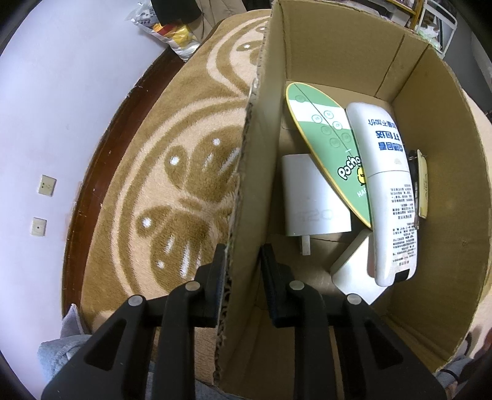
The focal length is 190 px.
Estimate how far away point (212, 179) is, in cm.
19.0
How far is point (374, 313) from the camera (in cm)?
5.3
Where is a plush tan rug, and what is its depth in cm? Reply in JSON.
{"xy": [147, 172], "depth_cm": 20.9}
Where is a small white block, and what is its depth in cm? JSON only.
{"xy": [353, 271], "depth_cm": 11.6}
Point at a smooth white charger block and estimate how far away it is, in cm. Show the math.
Position in the image: (311, 200)
Endpoints: (282, 157), (324, 234)
Span in the image = sqrt((324 - 282)^2 + (234 - 157)^2) = 88 px
Physical span: about 6.5 cm
Depth = focal length * physical span / span in the image = 190 * 6.5 / 88 = 14.0 cm
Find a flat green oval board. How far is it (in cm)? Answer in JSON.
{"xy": [325, 135], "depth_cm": 12.8}
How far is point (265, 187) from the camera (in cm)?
10.5
